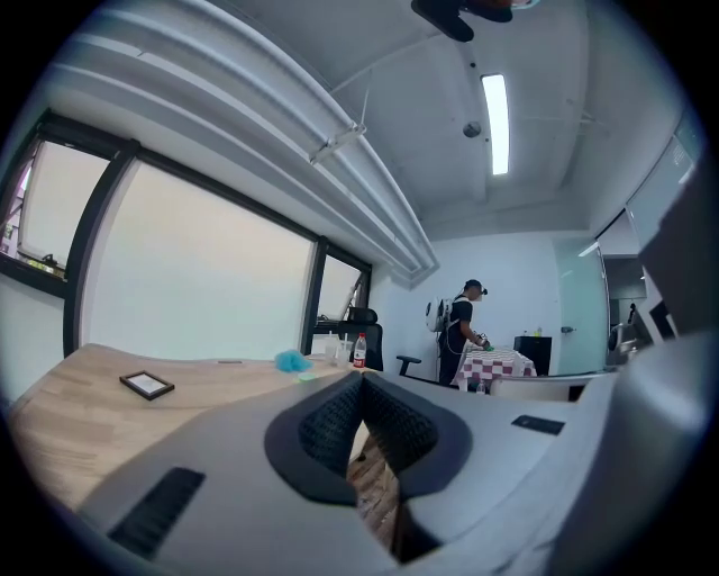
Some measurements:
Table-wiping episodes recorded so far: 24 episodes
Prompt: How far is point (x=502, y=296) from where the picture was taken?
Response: 2.11 m

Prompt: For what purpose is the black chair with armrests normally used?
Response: It is normally used for sitting, typically while working at a desk.

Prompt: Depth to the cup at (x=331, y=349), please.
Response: 1.01 m

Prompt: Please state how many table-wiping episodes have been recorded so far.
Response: A total of 24 episodes have been recorded so far.

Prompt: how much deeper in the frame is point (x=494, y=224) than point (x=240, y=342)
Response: 1.30 m

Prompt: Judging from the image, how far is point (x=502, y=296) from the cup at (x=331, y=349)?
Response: 2.64 m

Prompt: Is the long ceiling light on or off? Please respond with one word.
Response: On

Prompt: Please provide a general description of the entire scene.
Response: The photo shows a white-walled room with large pipes or ducts along the ceiling and dark-framed windows on the left, seen through a wide-angle lens. A wooden desk holds a small dark frame, a fluffy blue item and a bottle, with a black chair behind it. In the background, a person wearing a cap and a white device on the back stands at a table with a checkered cover.

